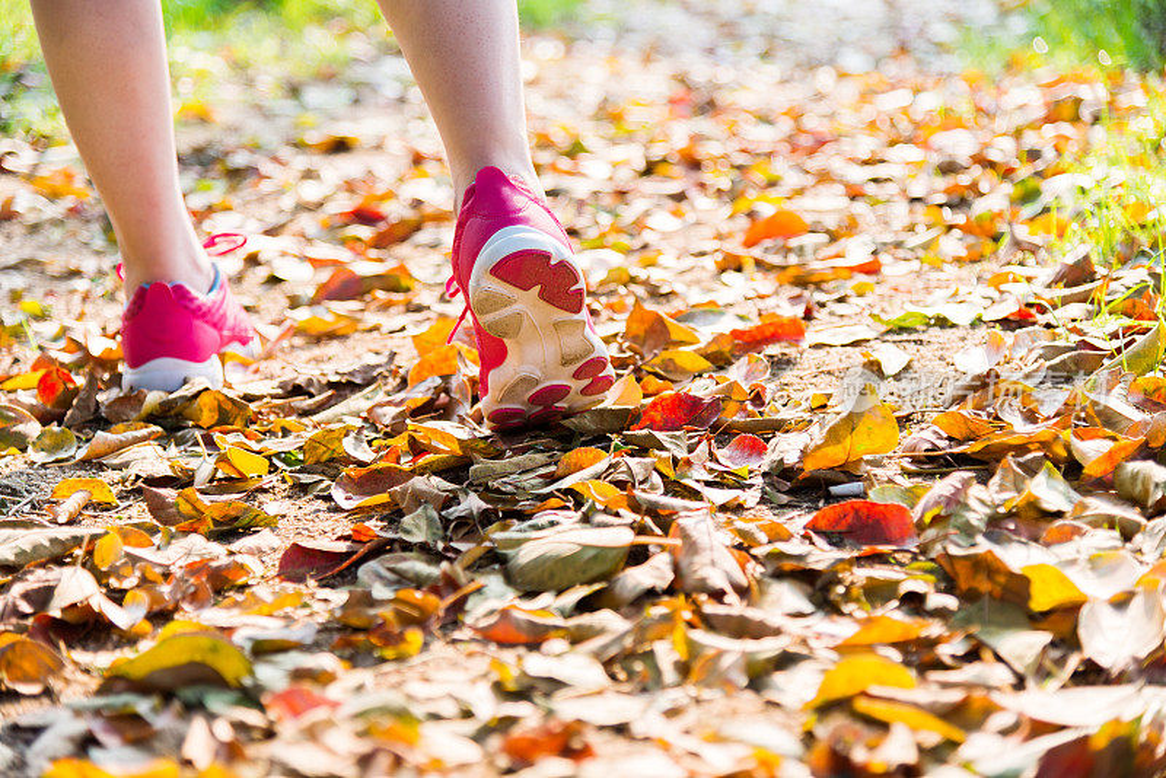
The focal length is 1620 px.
depth reading for the fallen leaf seen at column 184, row 663 ... 35.8 inches
farther target (the pink running shoe seen at column 525, row 308, the brown dry leaf seen at column 569, row 558) ... The pink running shoe
est. distance the fallen leaf seen at column 184, row 663 to the brown dry leaf seen at column 569, row 558 ... 9.3 inches
max dimension of the fallen leaf seen at column 184, row 663 ... 3.2 inches
object width the pink running shoe seen at column 525, row 308 ... 3.4 inches
the brown dry leaf seen at column 569, row 558 actual length ... 3.2 inches
